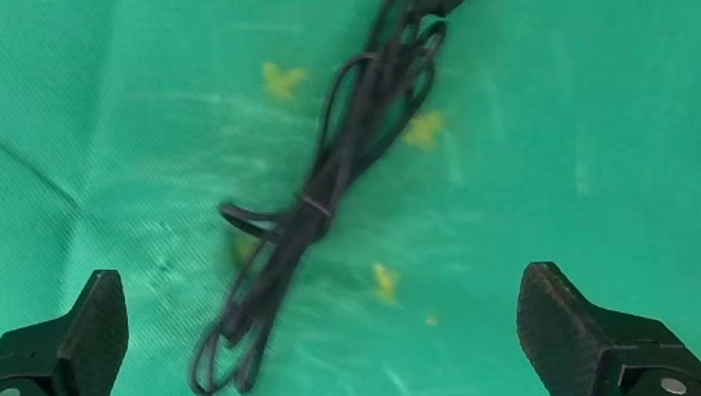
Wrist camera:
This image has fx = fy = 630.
Query: Work out how far point (555, 81) is from point (407, 157).
(a) 10 cm
(b) 7 cm
(c) 16 cm
(d) 4 cm
Result: (b) 7 cm
Query: Work out how far point (447, 59) is from point (177, 125).
(a) 5 cm
(b) 11 cm
(c) 21 cm
(d) 3 cm
Result: (b) 11 cm
Query: Work out how far point (362, 106) is from point (510, 263).
(a) 5 cm
(b) 10 cm
(c) 3 cm
Result: (b) 10 cm
Query: At what distance from the camera does point (447, 59) appear?
(a) 5 cm
(b) 55 cm
(c) 25 cm
(d) 11 cm
Result: (c) 25 cm
Query: Less than 20 cm from the camera: is that where point (362, 106) is?
(a) Yes
(b) No
Result: (b) No
Query: What's the camera's distance to point (510, 263)?
(a) 28 cm
(b) 59 cm
(c) 13 cm
(d) 124 cm
Result: (a) 28 cm
